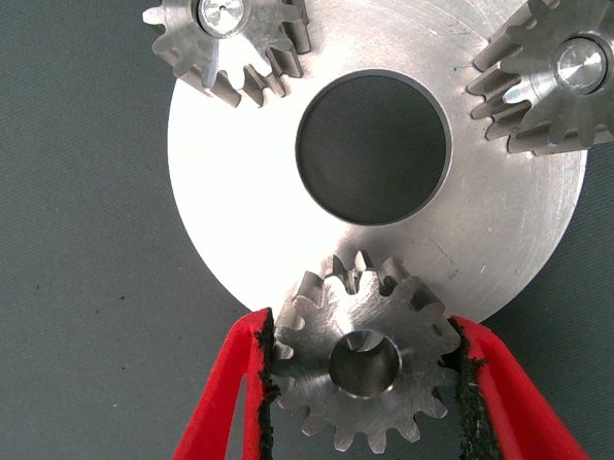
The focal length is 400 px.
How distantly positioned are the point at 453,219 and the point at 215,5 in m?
0.09

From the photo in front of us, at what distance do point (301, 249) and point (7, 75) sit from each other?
11.8cm

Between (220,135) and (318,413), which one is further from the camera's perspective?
(220,135)

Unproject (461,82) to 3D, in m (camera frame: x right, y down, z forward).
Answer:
(0.049, -0.047, 0.124)

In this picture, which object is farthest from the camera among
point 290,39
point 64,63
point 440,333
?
point 64,63

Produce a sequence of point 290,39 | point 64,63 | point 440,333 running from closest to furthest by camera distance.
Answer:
point 440,333 → point 290,39 → point 64,63

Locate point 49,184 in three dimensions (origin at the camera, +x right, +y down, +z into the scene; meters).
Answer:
(-0.091, -0.016, 0.144)

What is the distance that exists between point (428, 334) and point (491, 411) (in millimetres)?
19

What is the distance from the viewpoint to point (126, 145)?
139 millimetres

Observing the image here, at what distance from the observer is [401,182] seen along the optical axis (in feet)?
0.43

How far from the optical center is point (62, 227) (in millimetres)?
145

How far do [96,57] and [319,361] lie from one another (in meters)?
0.13

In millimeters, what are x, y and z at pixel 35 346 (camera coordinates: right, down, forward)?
(-101, 44, 152)

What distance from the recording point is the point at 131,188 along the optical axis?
141 millimetres

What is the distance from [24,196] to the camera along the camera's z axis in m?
0.14

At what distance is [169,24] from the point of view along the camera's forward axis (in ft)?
0.34

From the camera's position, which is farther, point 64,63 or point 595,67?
point 64,63

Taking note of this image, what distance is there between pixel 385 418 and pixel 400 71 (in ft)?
0.33

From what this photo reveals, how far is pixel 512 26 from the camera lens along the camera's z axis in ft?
0.32

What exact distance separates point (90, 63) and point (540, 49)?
13.9cm

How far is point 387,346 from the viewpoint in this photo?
0.291 ft

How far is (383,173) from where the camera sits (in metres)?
0.13

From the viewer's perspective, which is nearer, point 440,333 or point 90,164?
point 440,333
